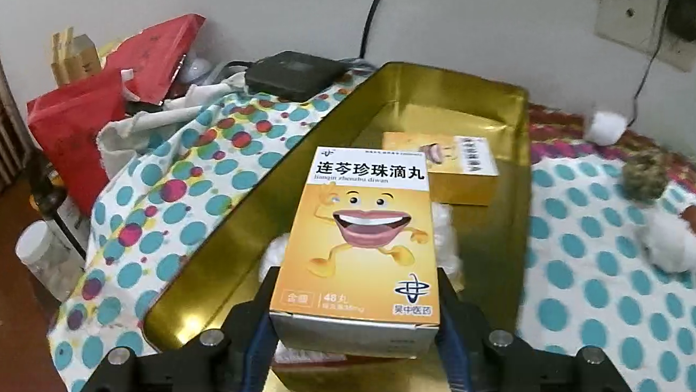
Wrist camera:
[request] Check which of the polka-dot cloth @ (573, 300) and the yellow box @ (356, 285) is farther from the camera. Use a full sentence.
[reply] Of the two, the polka-dot cloth @ (573, 300) and the yellow box @ (356, 285), the farther is the polka-dot cloth.
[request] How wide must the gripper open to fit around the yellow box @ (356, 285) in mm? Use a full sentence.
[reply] Width-wise, the yellow box @ (356, 285) comes in at 50 millimetres.
